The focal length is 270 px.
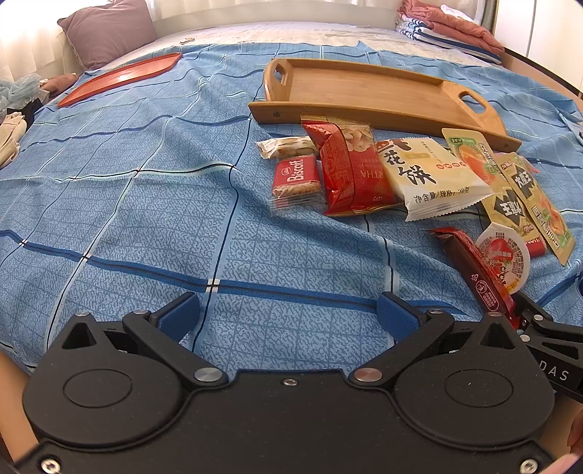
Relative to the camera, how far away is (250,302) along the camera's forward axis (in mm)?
147

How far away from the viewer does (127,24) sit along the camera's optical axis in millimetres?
950

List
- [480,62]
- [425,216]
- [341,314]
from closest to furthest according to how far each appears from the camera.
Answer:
[341,314], [425,216], [480,62]

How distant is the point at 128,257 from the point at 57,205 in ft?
0.479

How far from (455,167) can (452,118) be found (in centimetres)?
20.9

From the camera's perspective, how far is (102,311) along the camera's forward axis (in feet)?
0.441

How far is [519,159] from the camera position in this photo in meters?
0.219

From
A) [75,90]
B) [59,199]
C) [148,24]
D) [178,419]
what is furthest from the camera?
[148,24]

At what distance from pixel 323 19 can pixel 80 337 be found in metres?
1.781

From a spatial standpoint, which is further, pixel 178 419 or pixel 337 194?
pixel 337 194

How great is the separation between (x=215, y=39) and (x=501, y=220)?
1.110m

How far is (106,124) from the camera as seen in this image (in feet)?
1.086

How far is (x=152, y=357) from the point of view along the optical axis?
6.7 centimetres

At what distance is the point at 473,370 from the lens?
51 mm

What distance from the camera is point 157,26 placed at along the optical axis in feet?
3.980

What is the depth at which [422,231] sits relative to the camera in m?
0.179

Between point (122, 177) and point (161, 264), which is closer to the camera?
point (161, 264)

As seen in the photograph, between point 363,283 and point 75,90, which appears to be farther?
point 75,90

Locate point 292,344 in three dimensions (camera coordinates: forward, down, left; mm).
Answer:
(131, 59, -1)

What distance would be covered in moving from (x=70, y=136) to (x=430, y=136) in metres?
0.535

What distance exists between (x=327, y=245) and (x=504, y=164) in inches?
8.38

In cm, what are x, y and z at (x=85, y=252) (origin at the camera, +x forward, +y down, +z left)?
(16.5, 1.7, 15.7)

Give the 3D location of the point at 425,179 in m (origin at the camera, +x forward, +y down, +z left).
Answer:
(0.180, -0.037, -0.098)
